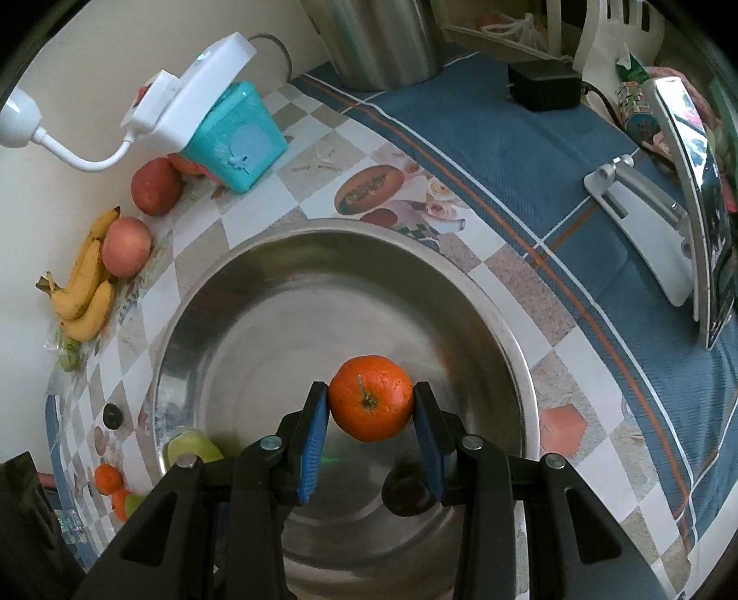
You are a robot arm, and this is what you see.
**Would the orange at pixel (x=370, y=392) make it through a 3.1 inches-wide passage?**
Yes.

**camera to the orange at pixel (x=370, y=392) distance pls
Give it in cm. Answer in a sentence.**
In camera coordinates, the orange at pixel (x=370, y=392) has a depth of 10.6 centimeters.

